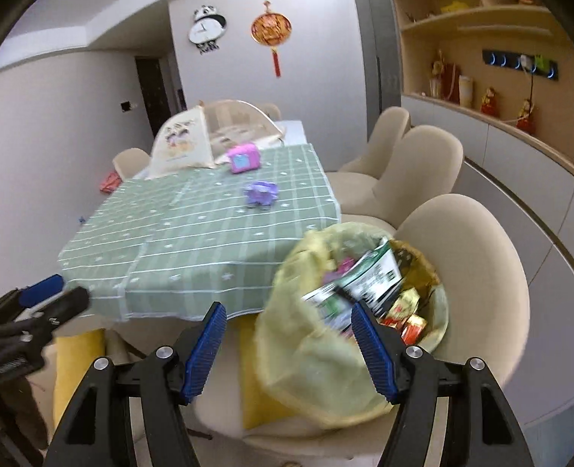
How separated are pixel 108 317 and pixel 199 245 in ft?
0.90

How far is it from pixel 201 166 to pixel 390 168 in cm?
76.1

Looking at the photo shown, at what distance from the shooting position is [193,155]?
83.5 cm

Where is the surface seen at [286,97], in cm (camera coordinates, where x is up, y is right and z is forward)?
(132.3, -1.1, 200.5)

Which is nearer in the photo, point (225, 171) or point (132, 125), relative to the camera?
point (225, 171)

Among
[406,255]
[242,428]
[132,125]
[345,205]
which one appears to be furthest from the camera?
[132,125]

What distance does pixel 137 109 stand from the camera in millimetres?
2673

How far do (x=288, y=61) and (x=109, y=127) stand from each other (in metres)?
2.31

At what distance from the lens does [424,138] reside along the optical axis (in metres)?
0.68

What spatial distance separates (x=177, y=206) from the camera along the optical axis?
60.3cm

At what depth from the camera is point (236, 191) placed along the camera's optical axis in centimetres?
61.6

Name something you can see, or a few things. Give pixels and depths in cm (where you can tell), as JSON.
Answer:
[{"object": "pink box", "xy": [245, 158], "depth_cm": 68.9}, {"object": "yellow bag", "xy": [307, 356], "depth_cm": 20.5}, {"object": "mesh food cover", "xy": [197, 136]}, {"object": "purple toy", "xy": [261, 194], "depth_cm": 50.5}, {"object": "green checked cloth", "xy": [182, 235], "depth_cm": 48.3}]

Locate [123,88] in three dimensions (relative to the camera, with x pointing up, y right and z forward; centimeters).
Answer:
(211.7, -232.0, 222.7)

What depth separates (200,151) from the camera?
32.51 inches

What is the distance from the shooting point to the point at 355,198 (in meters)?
1.10

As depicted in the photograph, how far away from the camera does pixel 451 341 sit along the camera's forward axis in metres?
0.20

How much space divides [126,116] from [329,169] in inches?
114.36

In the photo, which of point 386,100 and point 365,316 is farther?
point 386,100
